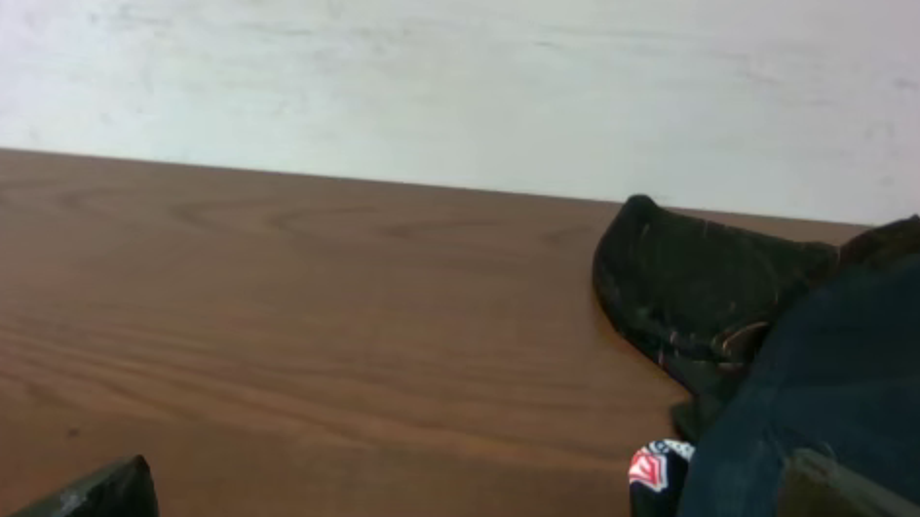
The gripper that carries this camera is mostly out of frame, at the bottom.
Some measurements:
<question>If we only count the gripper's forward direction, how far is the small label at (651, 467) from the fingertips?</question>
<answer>0.177 meters</answer>
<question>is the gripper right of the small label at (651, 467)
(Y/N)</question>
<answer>N</answer>
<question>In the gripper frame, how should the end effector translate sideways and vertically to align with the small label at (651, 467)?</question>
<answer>right: 0.095 meters and down: 0.149 meters</answer>
